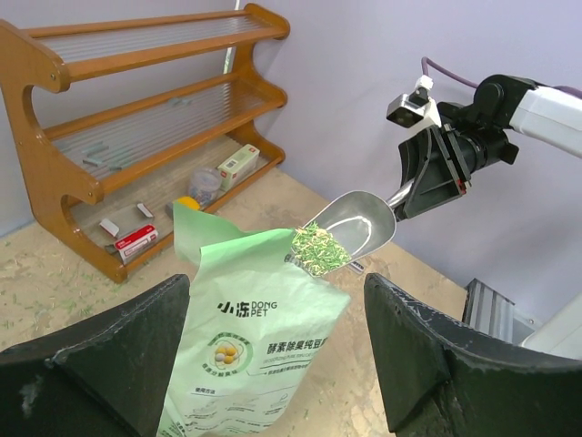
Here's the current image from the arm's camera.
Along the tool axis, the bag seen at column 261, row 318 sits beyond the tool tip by 3.0 in.
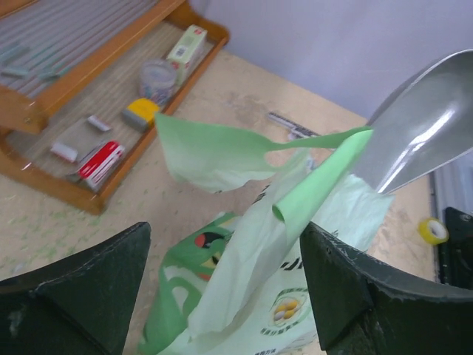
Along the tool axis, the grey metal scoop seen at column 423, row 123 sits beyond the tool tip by 4.3 in.
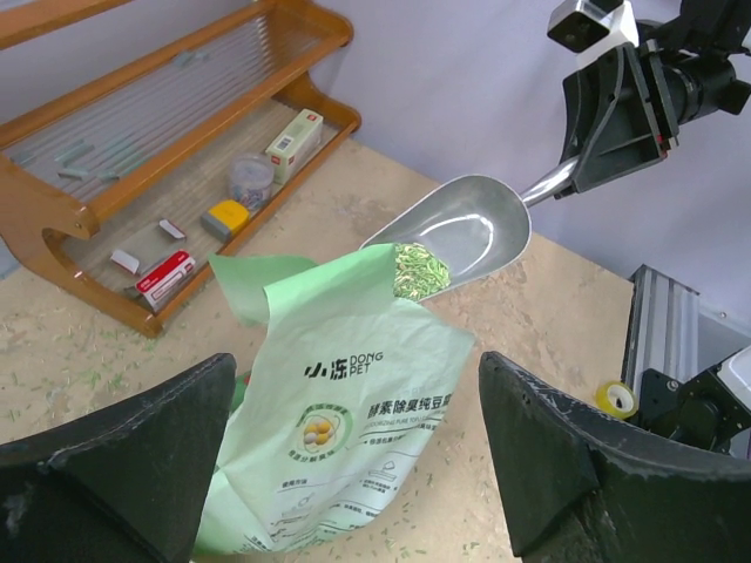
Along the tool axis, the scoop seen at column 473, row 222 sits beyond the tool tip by 8.5 in.
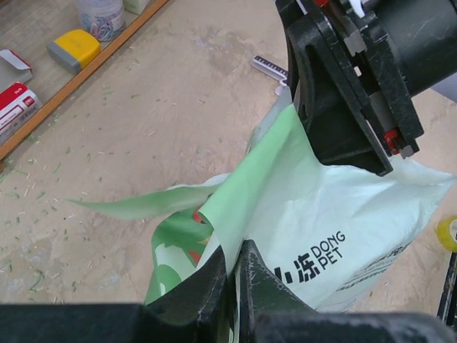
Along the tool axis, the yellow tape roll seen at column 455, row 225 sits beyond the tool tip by 7.1 in.
